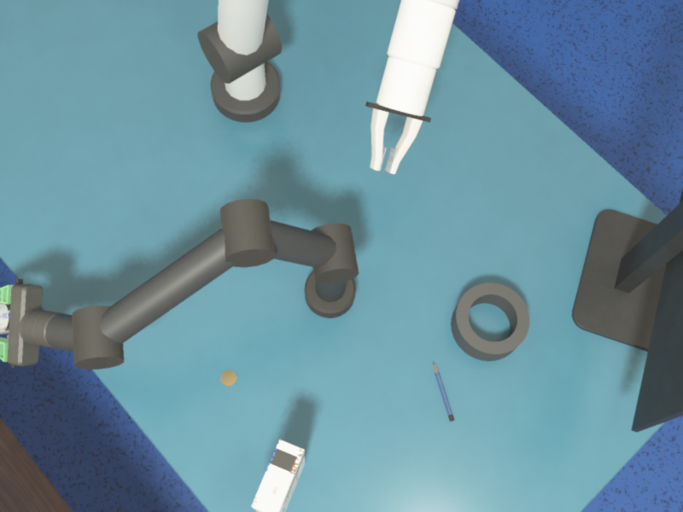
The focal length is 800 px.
> Work out how far the surface at (x=643, y=311) is from the camera's viewpoint. Give it in meters. Number only.
1.29
> How far is it from the pencil at pixel (x=443, y=393) over to the coin at pixel (x=228, y=378) in meters? Number only.
0.33
> Estimate the camera's range to the pencil at pixel (x=443, y=393). Give it in meters. Number only.
1.23
